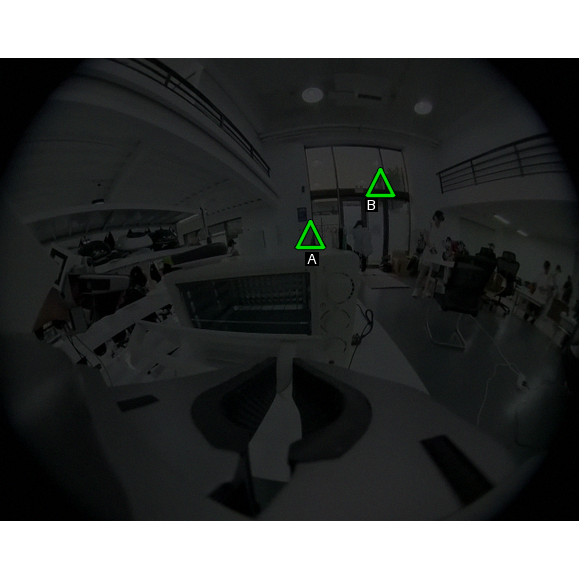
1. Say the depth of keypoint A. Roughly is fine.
approximately 4.1 metres
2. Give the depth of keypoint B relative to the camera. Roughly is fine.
approximately 3.3 metres
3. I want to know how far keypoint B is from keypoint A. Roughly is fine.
approximately 3.1 metres
